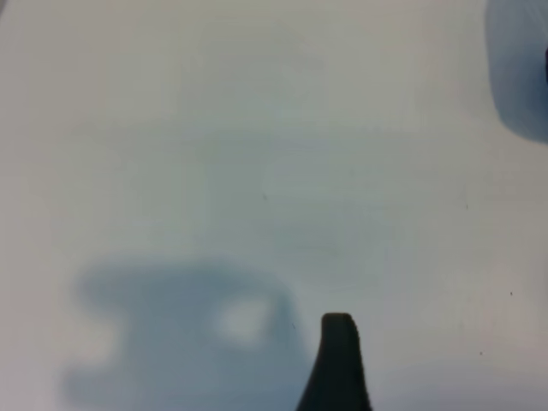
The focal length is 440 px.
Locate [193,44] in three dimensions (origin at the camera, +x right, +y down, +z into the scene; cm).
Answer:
(-9.2, -16.0, 47.5)

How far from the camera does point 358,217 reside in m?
0.380

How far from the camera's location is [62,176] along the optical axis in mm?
396

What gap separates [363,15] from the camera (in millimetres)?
497

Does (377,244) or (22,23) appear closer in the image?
(377,244)

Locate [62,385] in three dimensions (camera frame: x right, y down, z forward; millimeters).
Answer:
(-154, 137, 318)

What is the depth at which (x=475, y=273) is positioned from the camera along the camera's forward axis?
0.357 m

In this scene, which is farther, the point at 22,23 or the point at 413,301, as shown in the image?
the point at 22,23

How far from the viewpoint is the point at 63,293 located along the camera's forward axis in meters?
0.348

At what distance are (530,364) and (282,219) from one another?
215 mm

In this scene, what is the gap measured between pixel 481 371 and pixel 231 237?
213mm

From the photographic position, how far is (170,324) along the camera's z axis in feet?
1.103

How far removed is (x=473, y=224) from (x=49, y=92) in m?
0.418

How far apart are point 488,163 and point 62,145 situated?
39.2 centimetres

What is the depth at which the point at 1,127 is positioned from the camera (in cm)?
42.0

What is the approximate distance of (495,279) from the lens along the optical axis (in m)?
0.355

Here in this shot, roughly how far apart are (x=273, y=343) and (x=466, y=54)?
1.173ft

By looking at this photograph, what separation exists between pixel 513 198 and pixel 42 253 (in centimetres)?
40.1

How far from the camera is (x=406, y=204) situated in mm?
386

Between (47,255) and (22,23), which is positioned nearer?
(47,255)

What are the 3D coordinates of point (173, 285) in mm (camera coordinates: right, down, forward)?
(-84, 72, 350)
